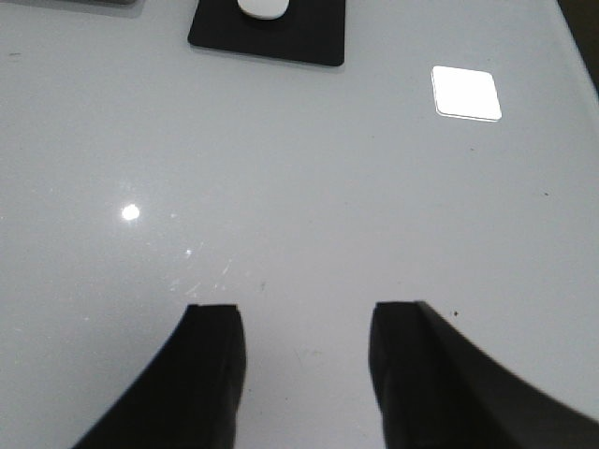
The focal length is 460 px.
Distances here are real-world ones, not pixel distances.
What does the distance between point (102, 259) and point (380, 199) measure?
9.12 inches

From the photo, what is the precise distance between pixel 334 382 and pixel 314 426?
0.031m

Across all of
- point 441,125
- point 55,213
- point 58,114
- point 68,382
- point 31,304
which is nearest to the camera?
point 68,382

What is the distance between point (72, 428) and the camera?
0.937ft

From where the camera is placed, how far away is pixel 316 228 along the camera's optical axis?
15.06 inches

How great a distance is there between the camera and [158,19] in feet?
1.619

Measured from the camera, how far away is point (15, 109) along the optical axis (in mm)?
408

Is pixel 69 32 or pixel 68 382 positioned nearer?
pixel 68 382

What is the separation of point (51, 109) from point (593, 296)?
1.606ft

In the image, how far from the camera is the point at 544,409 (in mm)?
70

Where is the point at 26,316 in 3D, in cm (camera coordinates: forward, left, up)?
(31.7, 18.4, -7.0)

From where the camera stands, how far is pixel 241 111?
17.32 inches

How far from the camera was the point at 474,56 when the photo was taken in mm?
527

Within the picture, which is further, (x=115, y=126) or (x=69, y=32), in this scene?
(x=69, y=32)

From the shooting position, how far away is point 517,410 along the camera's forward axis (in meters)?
0.070

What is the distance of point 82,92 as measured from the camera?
42.8cm

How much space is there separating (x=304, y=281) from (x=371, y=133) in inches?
6.74

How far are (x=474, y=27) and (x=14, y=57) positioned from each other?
1.637 feet

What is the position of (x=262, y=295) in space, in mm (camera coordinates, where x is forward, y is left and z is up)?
(346, 26, -61)

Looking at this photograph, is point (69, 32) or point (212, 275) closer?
point (212, 275)

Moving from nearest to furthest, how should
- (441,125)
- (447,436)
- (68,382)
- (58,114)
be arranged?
(447,436)
(68,382)
(58,114)
(441,125)

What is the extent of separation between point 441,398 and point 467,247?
33.2cm

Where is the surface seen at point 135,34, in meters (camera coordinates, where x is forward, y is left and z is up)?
(0.477, 0.166, 0.185)
